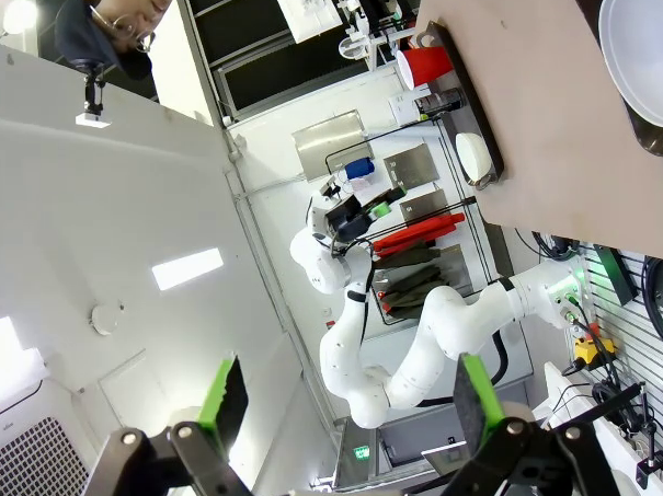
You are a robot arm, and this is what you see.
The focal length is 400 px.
the spot at pixel <219, 262> camera distance: 10.9 feet
the spot at pixel <29, 165> distance to camera: 4.8 feet
measured depth of the spot at pixel <625, 90>: 0.8 feet
the spot at pixel <56, 251> distance from lens: 5.1 feet
viewer distance to the spot at pixel <219, 312>: 10.0 feet
the spot at pixel <593, 79> camera distance: 1.1 feet
